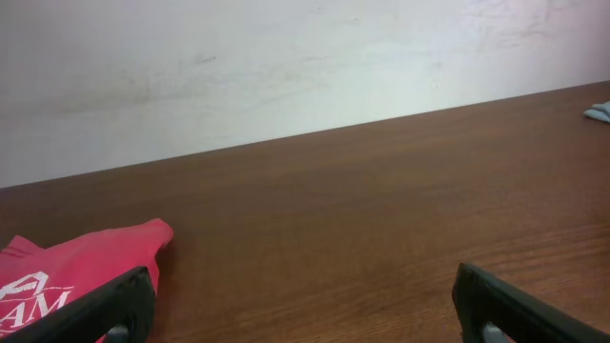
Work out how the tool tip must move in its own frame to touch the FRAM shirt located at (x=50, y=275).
Shift 24.3 centimetres to the left, 14.4 centimetres down and 14.7 centimetres forward.
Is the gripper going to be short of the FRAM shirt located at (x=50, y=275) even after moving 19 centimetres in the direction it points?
nope
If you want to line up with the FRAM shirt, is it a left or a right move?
For the FRAM shirt, it's left.
